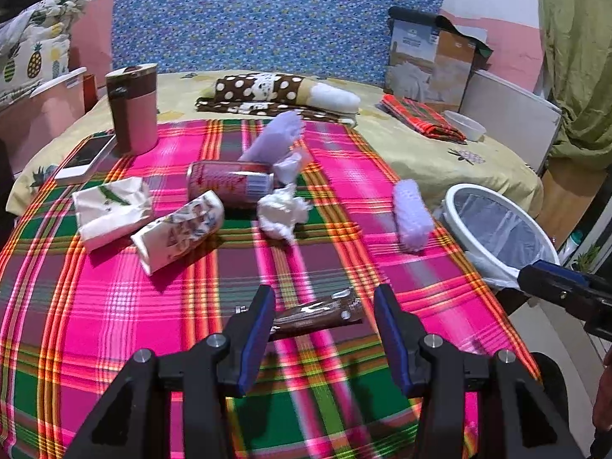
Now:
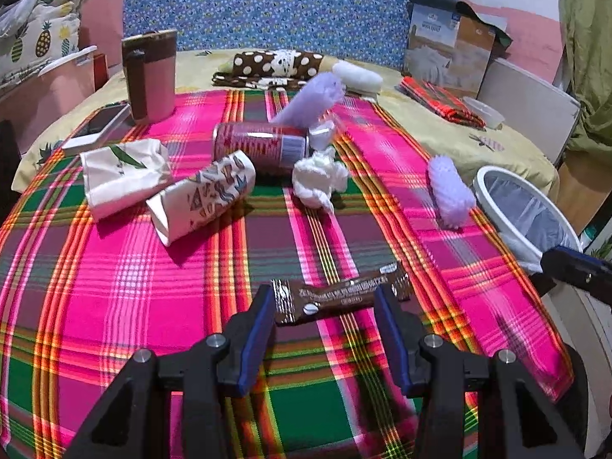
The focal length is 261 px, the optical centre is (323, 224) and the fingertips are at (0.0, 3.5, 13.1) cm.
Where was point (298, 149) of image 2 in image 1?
[263, 185]
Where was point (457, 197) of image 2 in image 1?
[415, 222]
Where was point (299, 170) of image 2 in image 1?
[262, 206]
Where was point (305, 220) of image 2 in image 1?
[269, 251]
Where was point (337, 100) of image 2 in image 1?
[299, 135]
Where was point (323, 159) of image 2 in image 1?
[283, 195]
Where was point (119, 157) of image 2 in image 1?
[106, 195]
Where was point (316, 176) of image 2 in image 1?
[277, 211]
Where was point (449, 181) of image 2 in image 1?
[410, 206]
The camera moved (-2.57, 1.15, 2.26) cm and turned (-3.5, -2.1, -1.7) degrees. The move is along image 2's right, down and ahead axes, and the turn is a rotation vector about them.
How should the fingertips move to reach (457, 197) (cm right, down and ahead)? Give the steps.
In image 1: (415, 222)
Lens distortion: too large to triangulate
Depth ≈ 22.5 cm
Right of the camera ≈ 12.8 cm
Down from the camera ≈ -2.5 cm
Offset = (right, down, depth) - fingertips = (12.8, -2.5, 22.5) - (0.0, 3.5, 13.1) = (12.8, -6.0, 9.4) cm
If I closed now, would that point be between the fingertips? no
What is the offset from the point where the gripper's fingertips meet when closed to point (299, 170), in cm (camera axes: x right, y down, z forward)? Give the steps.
In image 1: (262, 206)
Lens distortion: small
Without the rotation = (262, 206) rotated by (3.5, 2.1, 1.7) degrees = (272, 188)
Disparity in x = 272 - 299 = -27 px
Pixels from centre = 272 - 323 = -51 px
Depth = (focal length × move right - pixels from centre × move ahead) / disparity = (261 × (-2.57) - (-51) × 2.26) / (-27) = (-670.77 - (-115.26)) / (-27) = -555.51 / (-27) = 20.6 cm
Right of the camera = (x - centre x) × depth / focal length = (299 - 323) × 20.6 / 261 = -1.9 cm
Down from the camera = (y - centre y) × depth / focal length = (170 - 224) × 20.6 / 261 = -4.3 cm
Offset = (right, down, depth) - fingertips = (-1.9, -4.3, 20.6) - (0.0, 3.5, 13.1) = (-1.9, -7.8, 7.5) cm
If I closed now, would that point be between the fingertips? no
